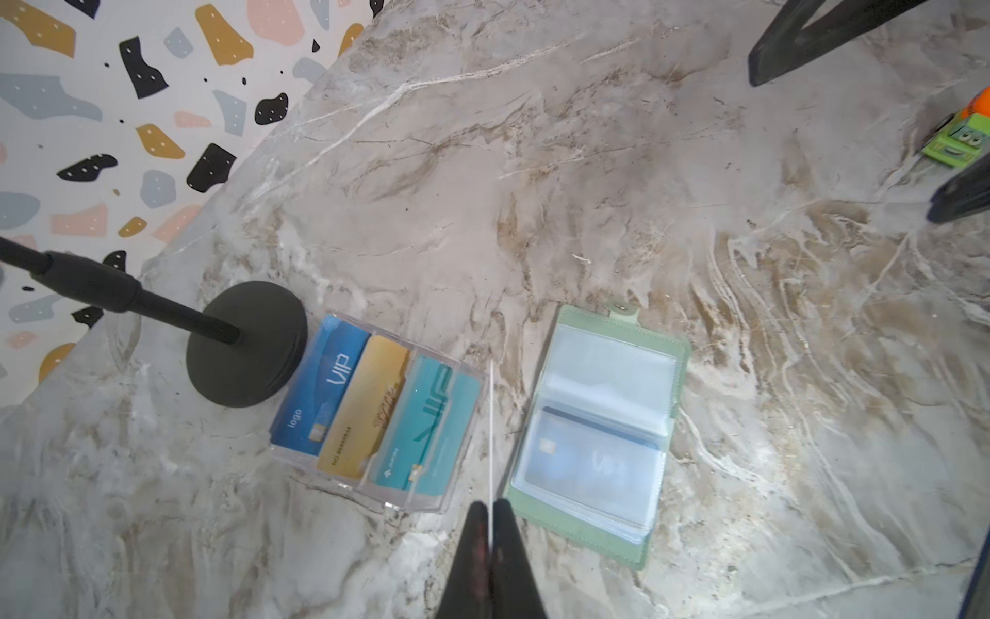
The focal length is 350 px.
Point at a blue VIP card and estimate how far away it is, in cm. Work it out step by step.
Location: (314, 396)
Opposite edges: (296, 377), (342, 397)
Span in the image = √((342 − 296)² + (397 − 377)²) = 50 px
Actual span ≈ 3.4 cm
Depth = focal length × actual span / span in the image = 350 × 3.4 / 50 = 23.8 cm
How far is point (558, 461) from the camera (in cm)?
25.4
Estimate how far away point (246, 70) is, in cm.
39.3
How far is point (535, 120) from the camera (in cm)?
36.4
